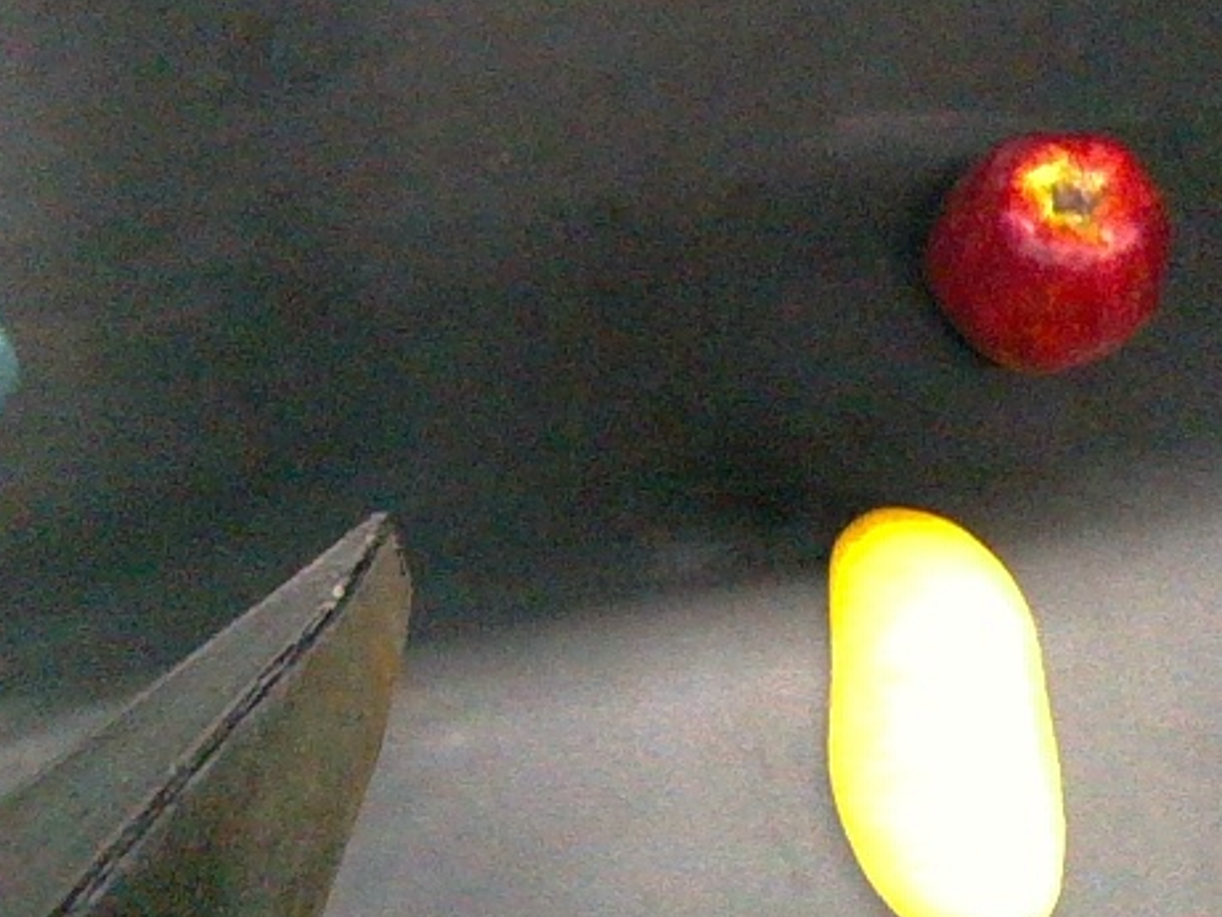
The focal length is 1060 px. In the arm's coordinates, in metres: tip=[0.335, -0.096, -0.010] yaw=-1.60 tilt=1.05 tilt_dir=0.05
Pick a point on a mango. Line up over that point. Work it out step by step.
Mango: pixel (944, 719)
Spot straight below the gripper: (853, 776)
Gap right in the picture ≈ 0.025 m
Gap up in the picture ≈ 0.013 m
Picture right, in the arm's axes = (cos(yaw), sin(yaw)) = (cos(-1.60), sin(-1.60)) = (-0.029, -1.000)
Picture up, in the arm's axes = (-sin(yaw), cos(yaw)) = (1.000, -0.029)
Move = gap right * picture right + gap up * picture up = 0.025 * (-0.029, -1.000) + 0.013 * (1.000, -0.029) = (0.012, -0.025) m
Target = tip + move = (0.335, -0.096) + (0.012, -0.025) = (0.347, -0.121) m
Length of the move = sqrt(0.012^2 + (-0.025)^2) = 0.028 m
Lined up before the move (within 0.02 m)? 0.028 >= 0.02, so no
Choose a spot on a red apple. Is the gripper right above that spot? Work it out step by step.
Red apple: pixel (1051, 247)
Spot straight below the gripper: (853, 776)
Gap right in the picture ≈ 0.064 m
Gap up in the picture ≈ 0.136 m
Picture right, in the arm's axes = (cos(yaw), sin(yaw)) = (cos(-1.60), sin(-1.60)) = (-0.029, -1.000)
Picture up, in the arm's axes = (-sin(yaw), cos(yaw)) = (1.000, -0.029)
Move = gap right * picture right + gap up * picture up = 0.064 * (-0.029, -1.000) + 0.136 * (1.000, -0.029) = (0.134, -0.068) m
Target = tip + move = (0.335, -0.096) + (0.134, -0.068) = (0.469, -0.164) m
Length of the move = sqrt(0.134^2 + (-0.068)^2) = 0.150 m
Lined up (within 0.02 m)? 0.150 >= 0.02, so no
